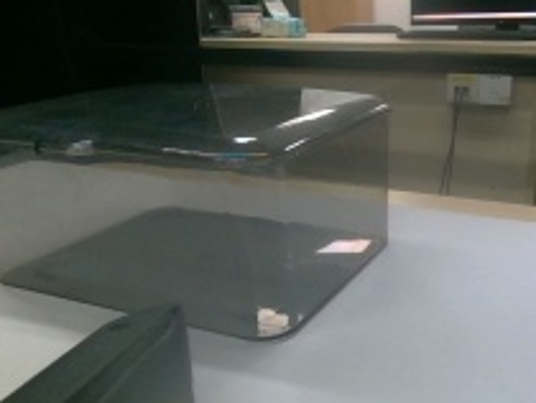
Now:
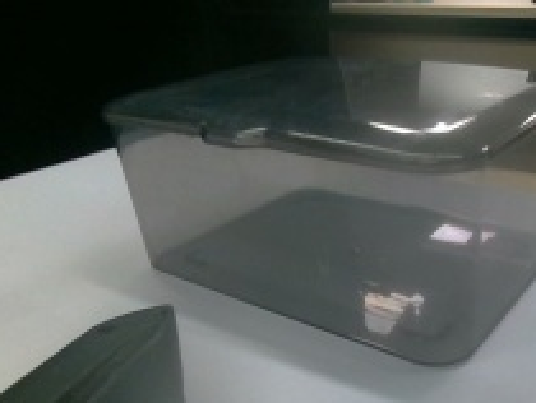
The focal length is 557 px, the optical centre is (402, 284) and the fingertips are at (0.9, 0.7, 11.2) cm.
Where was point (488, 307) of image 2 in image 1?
[313, 290]
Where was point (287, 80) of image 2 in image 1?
[124, 101]
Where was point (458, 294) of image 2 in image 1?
[283, 281]
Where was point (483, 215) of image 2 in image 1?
[302, 212]
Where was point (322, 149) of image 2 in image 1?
[146, 155]
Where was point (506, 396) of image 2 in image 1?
[326, 359]
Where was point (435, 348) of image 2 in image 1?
[264, 325]
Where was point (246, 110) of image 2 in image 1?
[79, 126]
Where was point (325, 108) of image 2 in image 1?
[152, 122]
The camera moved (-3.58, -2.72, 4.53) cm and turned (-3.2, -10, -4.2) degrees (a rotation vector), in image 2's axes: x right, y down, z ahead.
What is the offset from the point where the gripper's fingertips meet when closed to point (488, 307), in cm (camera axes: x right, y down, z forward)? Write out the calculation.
Match in image 1: (313, 290)
Lens distortion: small
Without the rotation = (313, 290) rotated by (3.2, 10, 4.2) degrees = (412, 256)
Shift in x = 412 - 488 = -76 px
Pixels from centre = 412 - 402 = 10 px
Depth = (focal length * move right - pixels from centre * move ahead) / shift = (557 * (-3.58) - 10 * 4.53) / (-76) = (-1994.06 - 45.3) / (-76) = -2039.36 / (-76) = 26.8 cm
Right of the camera = (x - centre x) * depth / focal length = (488 - 402) * 26.8 / 557 = 4.1 cm
Down from the camera = (y - centre y) * depth / focal length = (307 - 284) * 26.8 / 557 = 1.1 cm
Offset = (right, down, depth) - fingertips = (4.1, 1.1, 26.8) - (0.9, 0.7, 11.2) = (3.2, 0.4, 15.6) cm
Would the fingertips close on that exact spot? no
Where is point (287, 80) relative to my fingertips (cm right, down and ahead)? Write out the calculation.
Match in image 1: (124, 101)
Lens distortion: small
Without the rotation = (124, 101) rotated by (3.2, 10, 4.2) degrees = (247, 64)
Shift in x = 247 - 287 = -40 px
Pixels from centre = 247 - 402 = -155 px
Depth = (focal length * move right - pixels from centre * move ahead) / shift = (557 * (-3.58) - (-155) * 4.53) / (-40) = (-1994.06 - (-702.15)) / (-40) = -1291.91 / (-40) = 32.3 cm
Right of the camera = (x - centre x) * depth / focal length = (287 - 402) * 32.3 / 557 = -6.7 cm
Down from the camera = (y - centre y) * depth / focal length = (80 - 284) * 32.3 / 557 = -11.8 cm
Offset = (right, down, depth) - fingertips = (-6.7, -11.8, 32.3) - (0.9, 0.7, 11.2) = (-7.6, -12.5, 21.1) cm
Would the fingertips close on that exact spot? no
